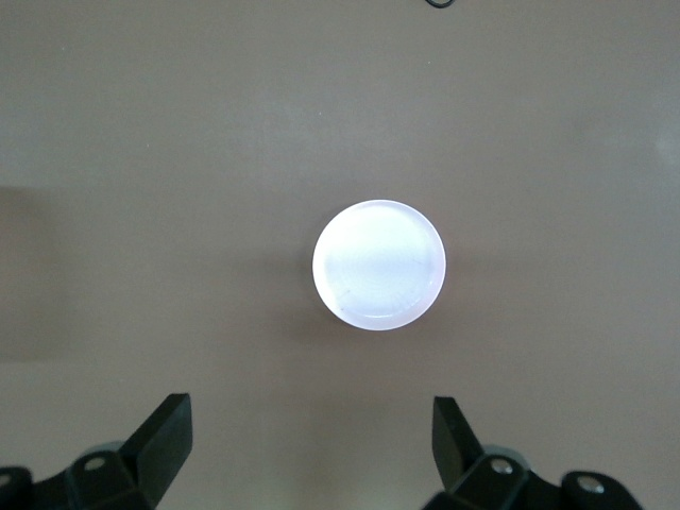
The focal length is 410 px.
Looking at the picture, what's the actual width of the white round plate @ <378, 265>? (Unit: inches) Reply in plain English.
Close to 7.3 inches.
